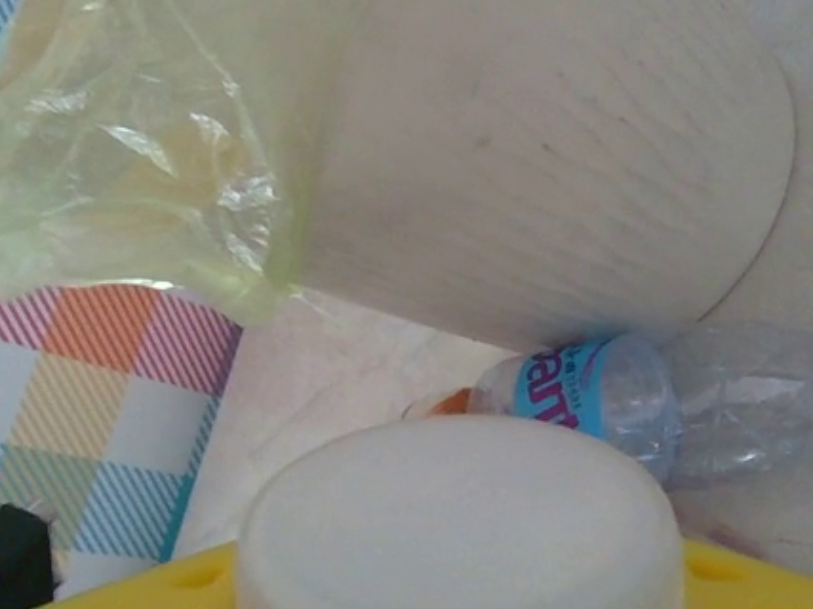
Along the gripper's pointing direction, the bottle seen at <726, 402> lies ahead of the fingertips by 18.2 cm.
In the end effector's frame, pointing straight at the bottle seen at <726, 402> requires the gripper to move down.
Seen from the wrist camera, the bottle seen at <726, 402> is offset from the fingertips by 11.2 cm right.
